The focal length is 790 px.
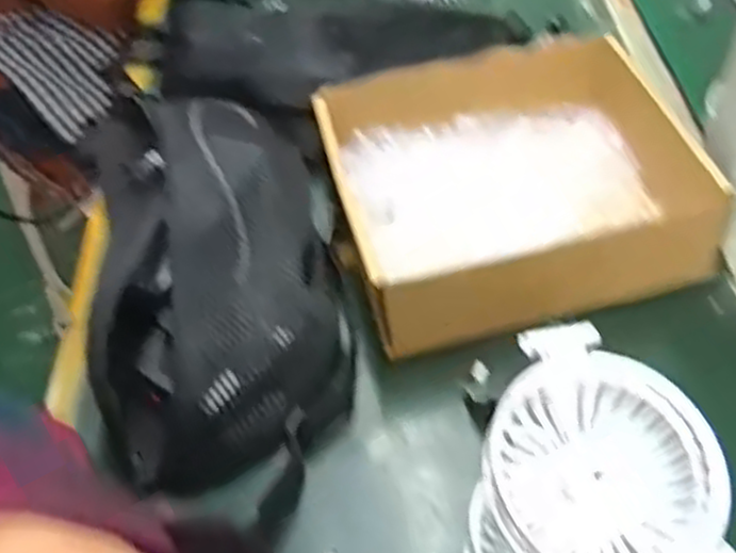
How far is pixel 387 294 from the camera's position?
1.370ft

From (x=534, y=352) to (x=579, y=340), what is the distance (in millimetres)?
20

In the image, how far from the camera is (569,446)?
0.326 m

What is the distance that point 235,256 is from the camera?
1.528ft

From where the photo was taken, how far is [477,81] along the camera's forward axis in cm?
52.7

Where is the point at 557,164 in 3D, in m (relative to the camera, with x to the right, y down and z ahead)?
(0.127, -0.075, 0.521)

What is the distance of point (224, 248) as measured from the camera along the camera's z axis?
465 millimetres

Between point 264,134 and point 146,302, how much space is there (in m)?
0.152

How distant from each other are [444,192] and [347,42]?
0.508 ft

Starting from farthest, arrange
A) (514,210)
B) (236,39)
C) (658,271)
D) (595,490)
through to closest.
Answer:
1. (236,39)
2. (514,210)
3. (658,271)
4. (595,490)

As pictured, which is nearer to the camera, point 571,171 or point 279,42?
point 571,171

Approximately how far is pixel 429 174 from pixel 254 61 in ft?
0.531

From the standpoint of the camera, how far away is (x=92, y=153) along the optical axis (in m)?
0.579

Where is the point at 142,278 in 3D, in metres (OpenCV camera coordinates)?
(-0.127, 0.001, 0.455)

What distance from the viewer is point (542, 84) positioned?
529mm

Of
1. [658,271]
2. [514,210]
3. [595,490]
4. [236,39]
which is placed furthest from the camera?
[236,39]

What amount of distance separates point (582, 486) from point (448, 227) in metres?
0.229

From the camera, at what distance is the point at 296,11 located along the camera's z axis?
58.3 cm

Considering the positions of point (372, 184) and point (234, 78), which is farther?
point (234, 78)

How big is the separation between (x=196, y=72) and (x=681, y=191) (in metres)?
0.356

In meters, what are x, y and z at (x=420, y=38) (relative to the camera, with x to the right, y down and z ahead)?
(0.040, -0.180, 0.591)

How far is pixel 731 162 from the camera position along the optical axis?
0.436 m

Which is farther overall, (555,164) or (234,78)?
(234,78)
